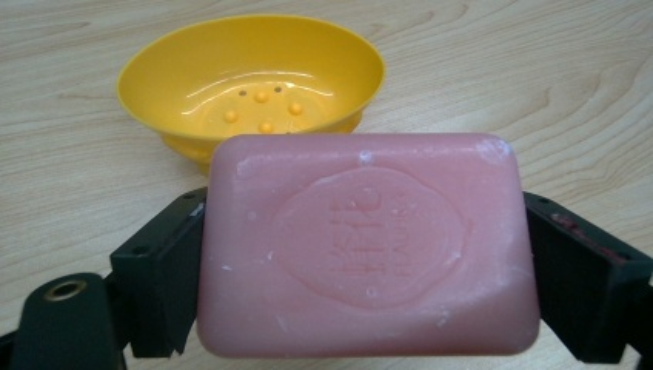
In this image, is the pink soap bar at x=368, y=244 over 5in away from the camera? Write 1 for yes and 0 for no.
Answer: 0
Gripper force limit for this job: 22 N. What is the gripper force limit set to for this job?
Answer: The gripper force limit is set to 22 N.
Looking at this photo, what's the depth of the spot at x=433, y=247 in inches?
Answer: 2.9
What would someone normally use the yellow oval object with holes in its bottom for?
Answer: Holding and draining soap
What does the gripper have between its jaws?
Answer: A pink bar of soap
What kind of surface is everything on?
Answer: A light wood-grain surface
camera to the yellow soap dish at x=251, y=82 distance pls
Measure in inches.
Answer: 7.7
